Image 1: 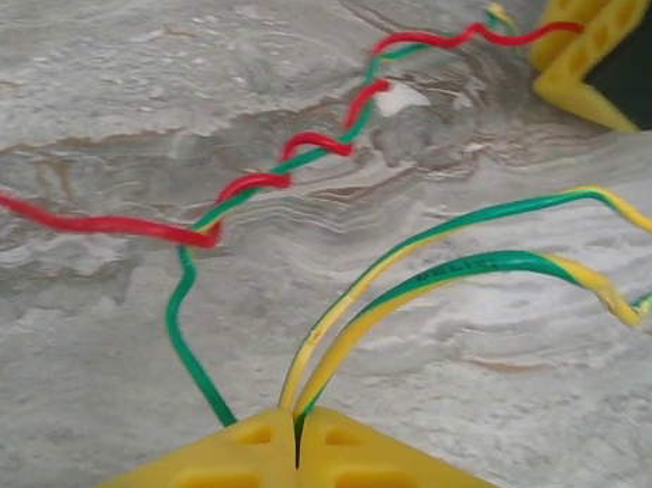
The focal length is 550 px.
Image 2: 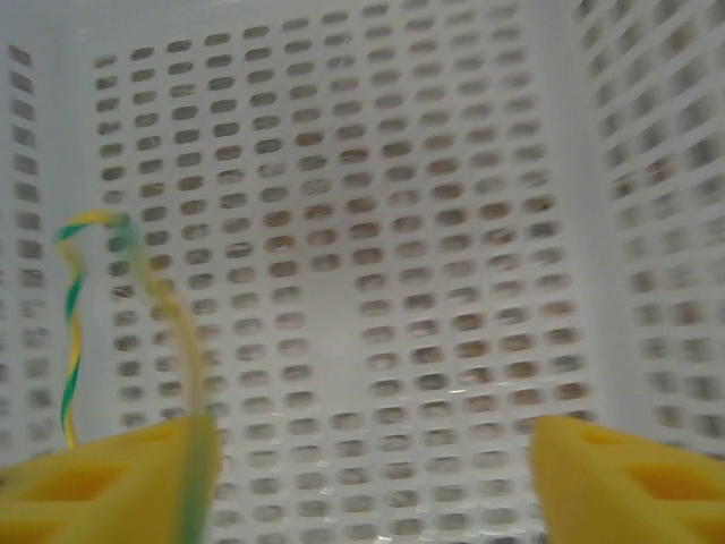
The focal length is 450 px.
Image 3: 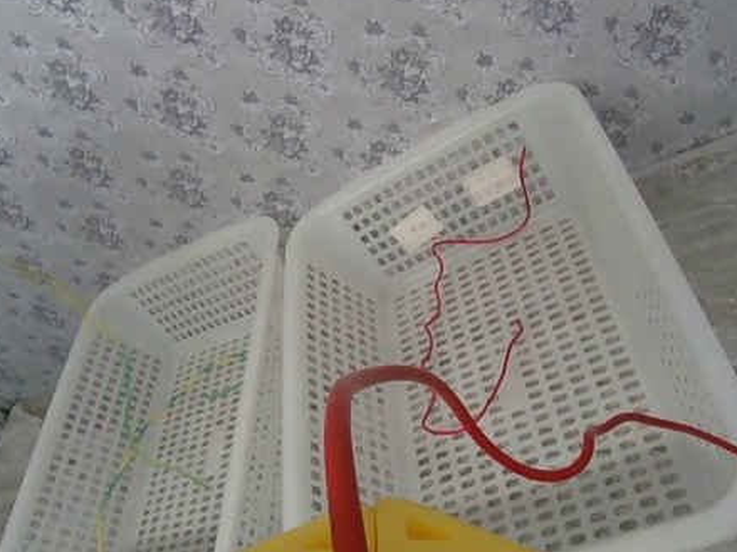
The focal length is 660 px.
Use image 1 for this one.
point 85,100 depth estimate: 8.1 in
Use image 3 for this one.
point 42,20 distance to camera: 18.8 in
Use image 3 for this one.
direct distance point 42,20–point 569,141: 15.6 in
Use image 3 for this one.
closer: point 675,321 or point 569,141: point 675,321
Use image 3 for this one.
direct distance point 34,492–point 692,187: 24.0 in
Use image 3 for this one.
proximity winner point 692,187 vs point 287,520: point 287,520
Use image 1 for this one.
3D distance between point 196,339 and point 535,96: 6.8 in
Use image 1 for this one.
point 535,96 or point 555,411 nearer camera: point 555,411
